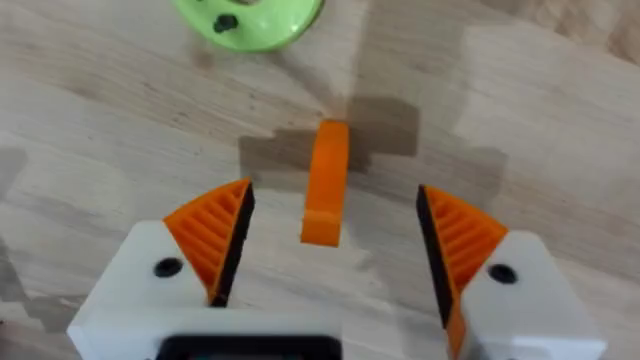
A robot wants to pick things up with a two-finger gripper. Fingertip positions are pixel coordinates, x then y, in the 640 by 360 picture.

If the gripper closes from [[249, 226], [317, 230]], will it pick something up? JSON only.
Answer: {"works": false, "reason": "slips"}

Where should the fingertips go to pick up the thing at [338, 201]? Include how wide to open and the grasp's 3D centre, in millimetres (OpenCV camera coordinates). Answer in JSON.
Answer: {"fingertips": [[289, 178], [363, 188]], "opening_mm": 42, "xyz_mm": [1, 5, 202]}

